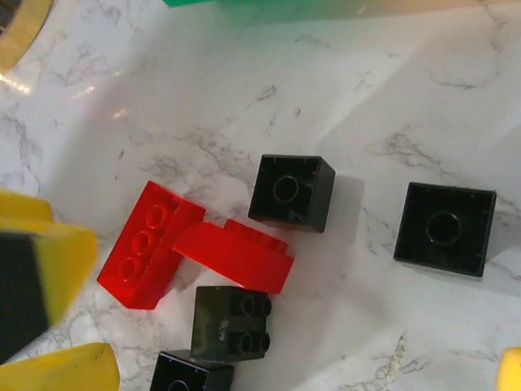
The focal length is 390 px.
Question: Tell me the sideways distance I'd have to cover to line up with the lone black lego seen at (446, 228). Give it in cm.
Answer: Right: 5.2 cm

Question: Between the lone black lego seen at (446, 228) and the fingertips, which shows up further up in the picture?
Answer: The lone black lego seen at (446, 228)

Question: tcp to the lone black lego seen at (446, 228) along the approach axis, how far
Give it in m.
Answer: 0.060 m

